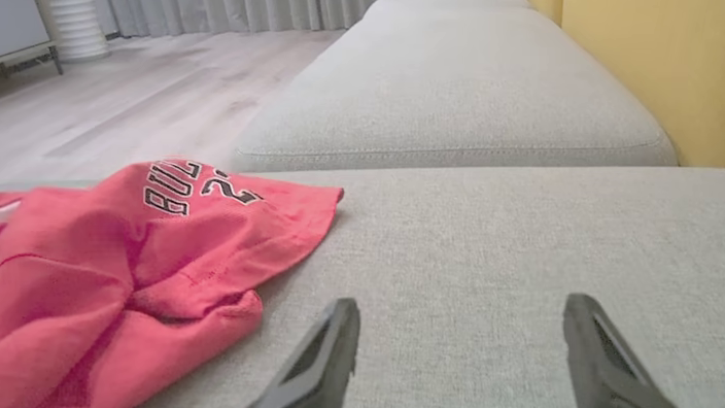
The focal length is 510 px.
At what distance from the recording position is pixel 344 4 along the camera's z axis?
3.661 m

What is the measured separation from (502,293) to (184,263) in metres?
0.161

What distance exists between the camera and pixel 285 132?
0.649 meters

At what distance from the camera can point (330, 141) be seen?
619 mm

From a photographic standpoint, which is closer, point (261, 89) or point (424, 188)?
point (424, 188)

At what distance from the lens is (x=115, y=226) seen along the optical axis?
10.36 inches

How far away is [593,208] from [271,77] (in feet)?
7.624

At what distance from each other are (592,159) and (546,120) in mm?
74

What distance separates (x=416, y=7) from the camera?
4.887 feet

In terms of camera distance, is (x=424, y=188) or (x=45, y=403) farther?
(x=424, y=188)

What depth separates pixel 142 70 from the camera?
287.7 cm

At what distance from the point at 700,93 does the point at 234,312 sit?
0.576 m

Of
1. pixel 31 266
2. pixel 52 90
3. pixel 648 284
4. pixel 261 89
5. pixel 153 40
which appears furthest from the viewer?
pixel 153 40

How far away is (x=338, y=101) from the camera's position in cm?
68.6

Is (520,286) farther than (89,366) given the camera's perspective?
Yes

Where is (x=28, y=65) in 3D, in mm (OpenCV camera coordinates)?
(-1805, -740, 3197)

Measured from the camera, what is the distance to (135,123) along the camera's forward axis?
2.048 m

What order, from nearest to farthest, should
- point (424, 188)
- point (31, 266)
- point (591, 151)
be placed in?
point (31, 266)
point (424, 188)
point (591, 151)

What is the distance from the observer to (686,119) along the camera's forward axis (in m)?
0.577

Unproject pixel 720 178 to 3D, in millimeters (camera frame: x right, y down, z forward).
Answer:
(287, -24, 372)

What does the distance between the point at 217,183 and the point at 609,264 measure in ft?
0.727

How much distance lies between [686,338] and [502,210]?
15.0cm

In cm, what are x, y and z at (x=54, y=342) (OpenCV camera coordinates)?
(-10.9, 5.0, 19.5)
